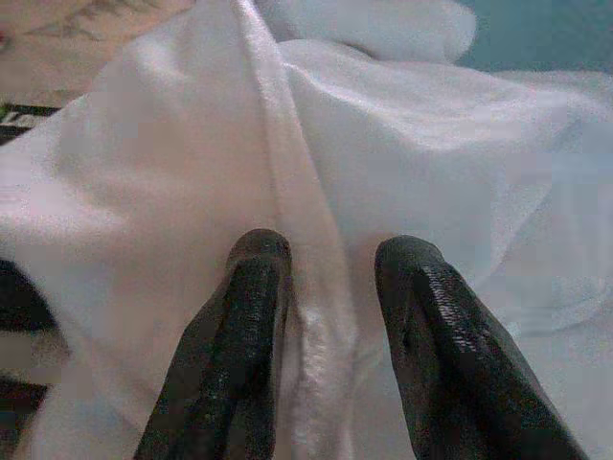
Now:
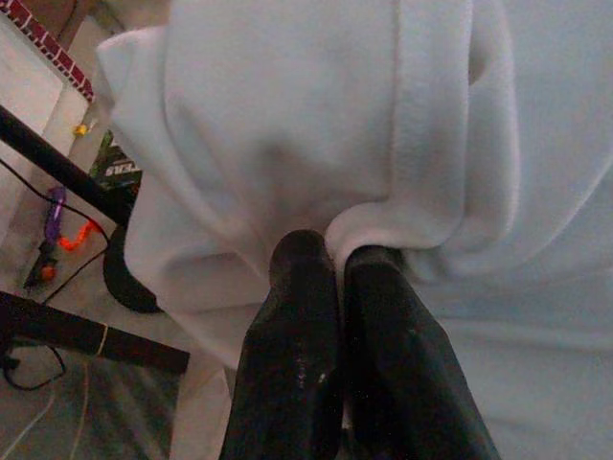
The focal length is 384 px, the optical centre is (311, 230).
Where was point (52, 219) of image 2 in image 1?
out of view
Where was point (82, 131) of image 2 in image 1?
out of view
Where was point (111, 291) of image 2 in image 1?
out of view
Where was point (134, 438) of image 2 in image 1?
out of view
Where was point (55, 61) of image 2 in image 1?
out of view
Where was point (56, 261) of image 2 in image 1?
out of view
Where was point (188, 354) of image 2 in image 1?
[46, 386]
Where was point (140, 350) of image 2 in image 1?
out of view
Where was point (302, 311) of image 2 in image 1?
on the gripper
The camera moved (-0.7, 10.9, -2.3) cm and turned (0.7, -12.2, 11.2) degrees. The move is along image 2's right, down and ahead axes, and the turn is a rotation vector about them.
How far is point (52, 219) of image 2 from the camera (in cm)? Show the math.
In image 1: out of view, so can't triangulate
Depth ≈ 97.1 cm
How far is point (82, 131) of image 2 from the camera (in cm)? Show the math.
In image 1: out of view, so can't triangulate
Depth ≈ 115.7 cm
